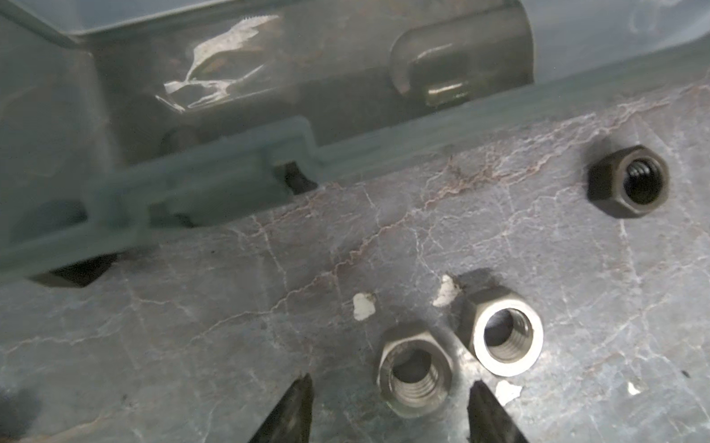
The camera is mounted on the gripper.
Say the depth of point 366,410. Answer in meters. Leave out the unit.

0.104

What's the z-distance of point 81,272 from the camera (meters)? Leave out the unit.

0.095

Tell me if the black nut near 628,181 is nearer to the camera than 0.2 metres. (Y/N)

Y

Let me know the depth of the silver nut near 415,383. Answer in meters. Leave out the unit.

0.101

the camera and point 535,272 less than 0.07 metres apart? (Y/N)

N

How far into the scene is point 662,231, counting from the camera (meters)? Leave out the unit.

0.100

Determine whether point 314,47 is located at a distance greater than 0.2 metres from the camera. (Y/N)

N

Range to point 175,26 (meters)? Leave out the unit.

0.104

